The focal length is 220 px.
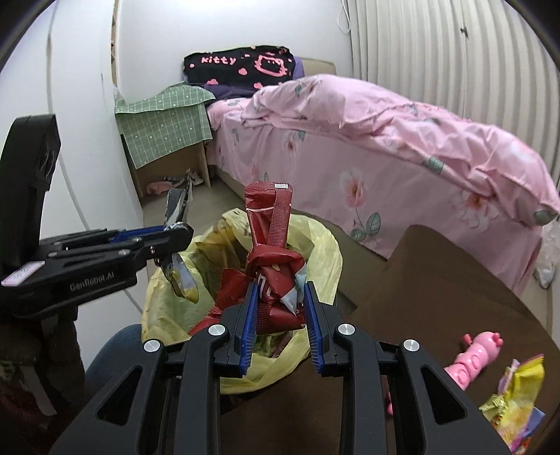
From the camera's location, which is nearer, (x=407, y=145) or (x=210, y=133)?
(x=407, y=145)

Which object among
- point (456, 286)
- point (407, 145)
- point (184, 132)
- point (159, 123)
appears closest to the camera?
point (456, 286)

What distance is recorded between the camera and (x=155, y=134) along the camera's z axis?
1.156 meters

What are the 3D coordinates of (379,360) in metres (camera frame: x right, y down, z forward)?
(0.035, 0.044, 0.062)

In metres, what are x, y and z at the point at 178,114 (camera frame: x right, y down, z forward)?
(-0.674, -0.795, 1.157)

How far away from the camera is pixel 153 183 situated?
158.5 centimetres

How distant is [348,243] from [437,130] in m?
0.406

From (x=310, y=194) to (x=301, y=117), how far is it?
0.260 m

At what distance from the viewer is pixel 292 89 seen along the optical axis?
614mm

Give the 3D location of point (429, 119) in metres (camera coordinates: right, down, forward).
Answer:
(0.358, -0.278, 0.371)

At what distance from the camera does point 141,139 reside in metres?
1.113

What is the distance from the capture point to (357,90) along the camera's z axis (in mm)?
435

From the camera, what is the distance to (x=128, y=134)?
1.039m

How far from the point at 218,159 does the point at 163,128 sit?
1.527 ft

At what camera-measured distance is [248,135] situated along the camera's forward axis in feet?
3.143

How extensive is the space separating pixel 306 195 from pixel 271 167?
0.789 ft

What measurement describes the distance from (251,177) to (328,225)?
0.548 meters

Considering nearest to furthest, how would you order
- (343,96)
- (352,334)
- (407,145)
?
(352,334), (407,145), (343,96)

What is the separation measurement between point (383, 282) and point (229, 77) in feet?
6.027

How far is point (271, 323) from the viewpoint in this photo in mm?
109

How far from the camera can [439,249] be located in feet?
0.849

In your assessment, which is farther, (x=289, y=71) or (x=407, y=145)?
(x=289, y=71)

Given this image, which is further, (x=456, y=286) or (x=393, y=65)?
(x=393, y=65)
